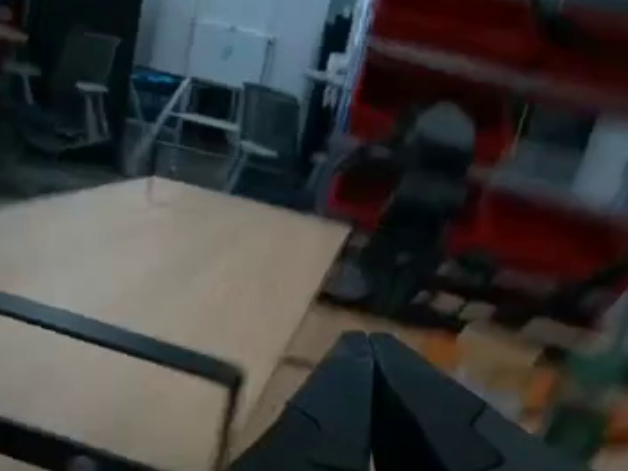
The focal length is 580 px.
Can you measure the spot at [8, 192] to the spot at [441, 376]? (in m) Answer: 4.17 m
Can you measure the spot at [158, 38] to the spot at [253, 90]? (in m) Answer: 1.56 m
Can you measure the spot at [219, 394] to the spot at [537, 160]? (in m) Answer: 2.23 m
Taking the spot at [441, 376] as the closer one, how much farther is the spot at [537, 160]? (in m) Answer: 2.14 m
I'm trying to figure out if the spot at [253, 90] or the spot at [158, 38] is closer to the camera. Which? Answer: the spot at [253, 90]
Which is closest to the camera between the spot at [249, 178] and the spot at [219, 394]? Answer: the spot at [219, 394]
